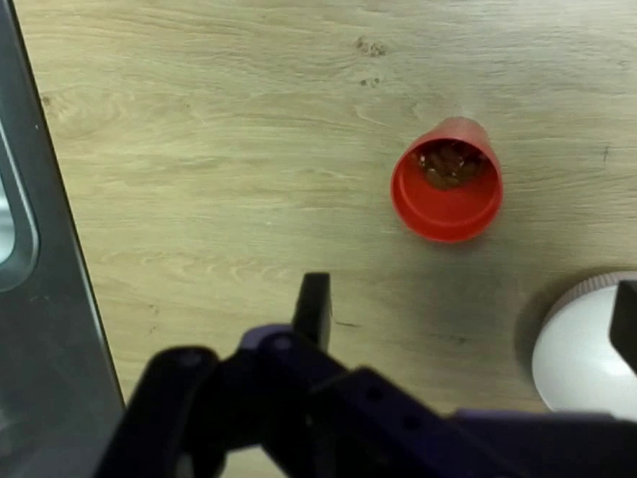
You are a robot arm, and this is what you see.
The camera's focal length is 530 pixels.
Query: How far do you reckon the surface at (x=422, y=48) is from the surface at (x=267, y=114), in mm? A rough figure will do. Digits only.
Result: 149
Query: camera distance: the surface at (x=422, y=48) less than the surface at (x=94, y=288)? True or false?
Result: true
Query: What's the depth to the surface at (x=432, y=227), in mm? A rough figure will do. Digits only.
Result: 390
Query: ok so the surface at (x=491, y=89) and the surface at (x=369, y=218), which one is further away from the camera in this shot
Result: surface at (x=369, y=218)
